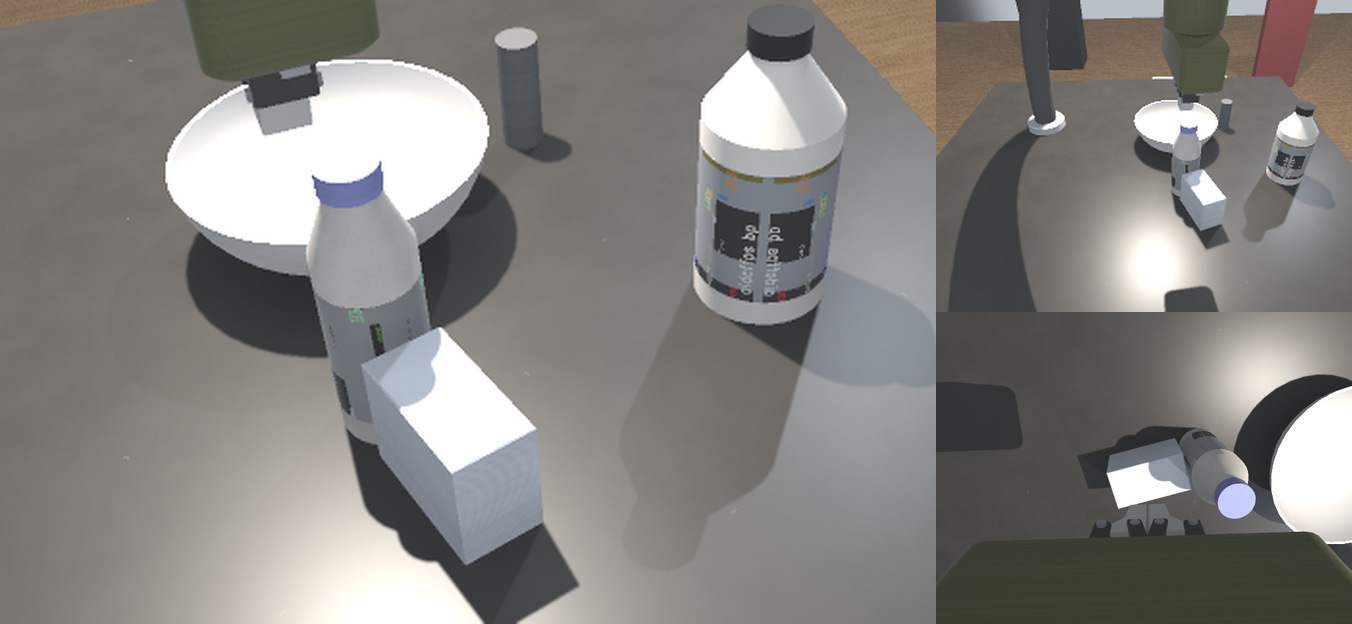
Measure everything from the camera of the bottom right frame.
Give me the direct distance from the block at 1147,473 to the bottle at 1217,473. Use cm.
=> 8.5 centimeters
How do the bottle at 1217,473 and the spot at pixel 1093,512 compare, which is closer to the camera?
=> the bottle at 1217,473
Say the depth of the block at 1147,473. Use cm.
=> 33.6 centimeters
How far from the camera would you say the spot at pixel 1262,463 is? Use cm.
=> 40.5 centimeters
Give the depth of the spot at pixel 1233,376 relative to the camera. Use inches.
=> 14.5 inches
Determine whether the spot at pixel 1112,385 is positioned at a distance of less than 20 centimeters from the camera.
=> no
